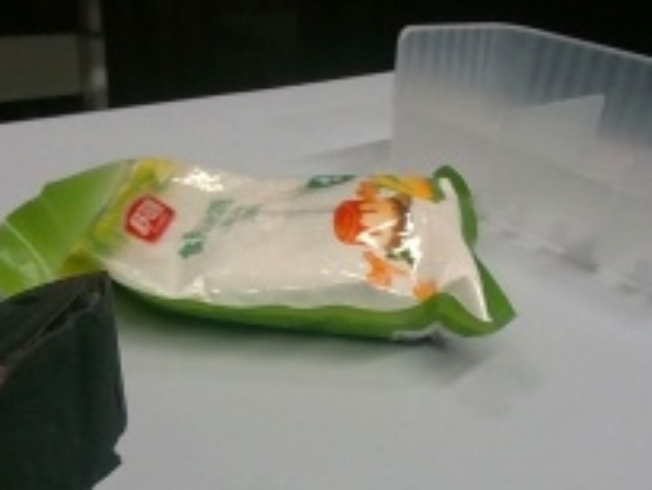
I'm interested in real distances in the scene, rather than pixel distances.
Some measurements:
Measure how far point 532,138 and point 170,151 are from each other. Approximately 231 millimetres.
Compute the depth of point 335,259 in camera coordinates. Somewhere near 277 millimetres.
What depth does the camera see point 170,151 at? The depth is 462 millimetres.
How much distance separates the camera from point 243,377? Roughly 259 millimetres from the viewpoint.
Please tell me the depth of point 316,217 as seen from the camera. 303 millimetres or so.
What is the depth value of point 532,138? About 413 millimetres from the camera.
